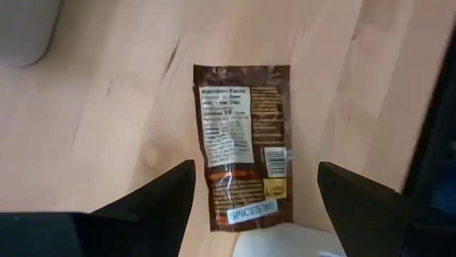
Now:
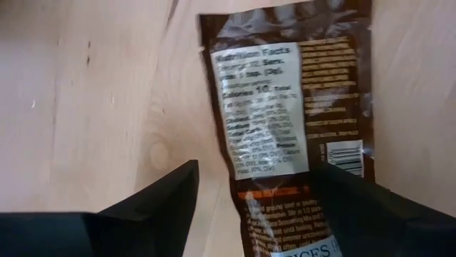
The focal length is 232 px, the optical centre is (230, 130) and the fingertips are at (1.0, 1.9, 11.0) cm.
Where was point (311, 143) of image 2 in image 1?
[255, 146]
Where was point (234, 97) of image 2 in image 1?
[210, 115]
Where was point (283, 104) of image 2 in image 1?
[239, 122]
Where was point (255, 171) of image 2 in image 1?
[221, 161]
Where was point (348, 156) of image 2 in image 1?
[277, 156]
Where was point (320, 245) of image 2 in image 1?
[256, 205]
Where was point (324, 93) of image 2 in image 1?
[263, 117]
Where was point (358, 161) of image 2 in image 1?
[283, 160]
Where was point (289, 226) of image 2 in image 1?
[239, 194]
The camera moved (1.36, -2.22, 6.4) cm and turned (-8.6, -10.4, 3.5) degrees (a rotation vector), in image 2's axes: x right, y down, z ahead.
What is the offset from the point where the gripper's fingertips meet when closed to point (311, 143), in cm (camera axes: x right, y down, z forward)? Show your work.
In image 1: (255, 146)
Lens distortion: small
Corrected for the turn = (255, 146) rotated by (8.6, 10.4, -3.5) degrees = (299, 108)
Shift in y = 108 - 143 = -35 px
Pixels from centre = 108 - 130 = -22 px
Depth = (focal length × move down - pixels from centre × move ahead) / shift = (232 × (-2.22) - (-22) × 6.4) / (-35) = (-515.04 - (-140.8)) / (-35) = -374.24 / (-35) = 10.7 cm
Right of the camera = (x - centre x) × depth / focal length = (311 - 230) × 10.7 / 232 = 3.7 cm
Down from the camera = (y - centre y) × depth / focal length = (143 - 130) × 10.7 / 232 = 0.6 cm
From the fingertips = (right, down, depth) - fingertips = (3.7, 0.6, 10.7) - (1.0, 1.9, 11.0) = (2.7, -1.3, -0.3) cm
Between the fingers? maybe
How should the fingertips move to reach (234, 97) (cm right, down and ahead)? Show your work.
In image 1: (210, 115)
Lens distortion: small
Corrected for the turn = (210, 115) rotated by (8.6, 10.4, -3.5) degrees = (250, 79)
Shift in y = 79 - 97 = -18 px
Pixels from centre = 79 - 130 = -51 px
Depth = (focal length × move down - pixels from centre × move ahead) / shift = (232 × (-2.22) - (-51) × 6.4) / (-18) = (-515.04 - (-326.4)) / (-18) = -188.64 / (-18) = 10.5 cm
Right of the camera = (x - centre x) × depth / focal length = (234 - 230) × 10.5 / 232 = 0.2 cm
Down from the camera = (y - centre y) × depth / focal length = (97 - 130) × 10.5 / 232 = -1.5 cm
From the fingertips = (right, down, depth) - fingertips = (0.2, -1.5, 10.5) - (1.0, 1.9, 11.0) = (-0.8, -3.4, -0.5) cm
Between the fingers? no
